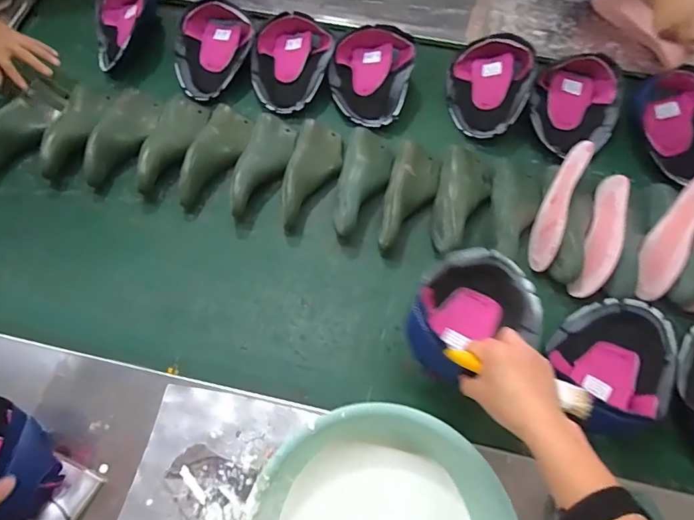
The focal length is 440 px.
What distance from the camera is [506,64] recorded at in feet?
2.770

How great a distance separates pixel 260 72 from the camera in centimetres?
88.4

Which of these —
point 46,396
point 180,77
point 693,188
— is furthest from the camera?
point 180,77

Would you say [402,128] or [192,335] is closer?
[192,335]

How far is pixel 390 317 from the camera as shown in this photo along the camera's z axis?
0.719 metres

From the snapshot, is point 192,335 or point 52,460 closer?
point 52,460

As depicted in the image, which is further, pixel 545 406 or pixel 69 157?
pixel 69 157

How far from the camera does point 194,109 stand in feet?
2.787

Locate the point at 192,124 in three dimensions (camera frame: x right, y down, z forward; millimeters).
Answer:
(-295, -258, 828)

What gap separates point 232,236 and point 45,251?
319mm

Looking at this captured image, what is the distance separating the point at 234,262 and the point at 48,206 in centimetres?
38.0

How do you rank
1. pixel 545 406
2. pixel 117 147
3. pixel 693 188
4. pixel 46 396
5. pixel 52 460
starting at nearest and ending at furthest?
pixel 545 406, pixel 52 460, pixel 46 396, pixel 693 188, pixel 117 147

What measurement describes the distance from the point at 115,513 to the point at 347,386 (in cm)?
36.5

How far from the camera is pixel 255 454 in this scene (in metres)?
0.620

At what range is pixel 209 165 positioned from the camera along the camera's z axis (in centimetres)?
76.9

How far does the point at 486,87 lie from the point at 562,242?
1.184ft

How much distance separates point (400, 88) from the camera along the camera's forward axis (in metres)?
0.813

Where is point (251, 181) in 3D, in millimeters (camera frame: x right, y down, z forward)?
(-165, -135, 751)

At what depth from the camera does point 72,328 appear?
74.2cm

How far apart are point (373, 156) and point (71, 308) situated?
587 mm

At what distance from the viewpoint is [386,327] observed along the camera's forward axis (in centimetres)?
71.2

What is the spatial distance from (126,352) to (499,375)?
2.058ft

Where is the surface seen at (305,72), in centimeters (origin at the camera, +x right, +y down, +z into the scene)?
(-8.2, -37.3, 86.9)
